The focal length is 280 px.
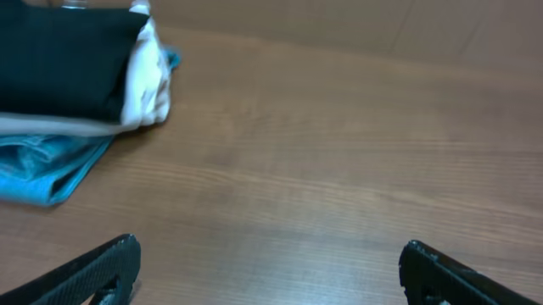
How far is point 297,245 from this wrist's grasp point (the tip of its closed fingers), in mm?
199

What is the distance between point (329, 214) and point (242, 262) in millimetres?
110

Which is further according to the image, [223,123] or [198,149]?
[223,123]

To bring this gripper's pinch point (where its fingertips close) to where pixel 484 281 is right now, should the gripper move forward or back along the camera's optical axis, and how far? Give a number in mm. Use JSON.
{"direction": "back", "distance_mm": 31}

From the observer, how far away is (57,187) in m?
0.29

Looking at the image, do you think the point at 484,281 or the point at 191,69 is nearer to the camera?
the point at 484,281

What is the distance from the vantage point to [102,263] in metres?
0.07

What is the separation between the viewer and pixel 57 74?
24.0cm

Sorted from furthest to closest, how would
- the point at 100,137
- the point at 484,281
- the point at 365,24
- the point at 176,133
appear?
the point at 365,24
the point at 176,133
the point at 100,137
the point at 484,281

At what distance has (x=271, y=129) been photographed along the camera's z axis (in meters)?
0.40

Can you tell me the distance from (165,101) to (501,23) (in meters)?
0.64

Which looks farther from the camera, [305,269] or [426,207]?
[426,207]

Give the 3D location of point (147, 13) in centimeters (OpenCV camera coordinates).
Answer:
(-18.2, -20.4, 39.7)

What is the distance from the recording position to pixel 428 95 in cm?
50.5

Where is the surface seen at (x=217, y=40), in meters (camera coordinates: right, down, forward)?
(-0.113, -0.234, 0.568)

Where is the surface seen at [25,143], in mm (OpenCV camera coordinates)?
(-232, -9, 256)

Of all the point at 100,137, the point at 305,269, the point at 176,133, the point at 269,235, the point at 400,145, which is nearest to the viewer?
the point at 305,269

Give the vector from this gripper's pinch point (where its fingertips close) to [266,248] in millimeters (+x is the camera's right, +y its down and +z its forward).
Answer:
(-4, 62, 181)

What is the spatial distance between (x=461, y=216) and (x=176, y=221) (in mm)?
329

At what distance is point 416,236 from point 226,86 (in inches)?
13.66

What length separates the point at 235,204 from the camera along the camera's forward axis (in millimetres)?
307

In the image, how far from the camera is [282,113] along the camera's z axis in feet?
1.40

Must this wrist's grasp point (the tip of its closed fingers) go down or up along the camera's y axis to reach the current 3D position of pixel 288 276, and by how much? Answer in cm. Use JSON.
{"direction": "down", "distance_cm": 8.3}

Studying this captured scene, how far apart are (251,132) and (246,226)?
14.5 centimetres

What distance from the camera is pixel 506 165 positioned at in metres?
0.40

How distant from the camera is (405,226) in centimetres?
31.0

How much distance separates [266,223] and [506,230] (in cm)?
28.3
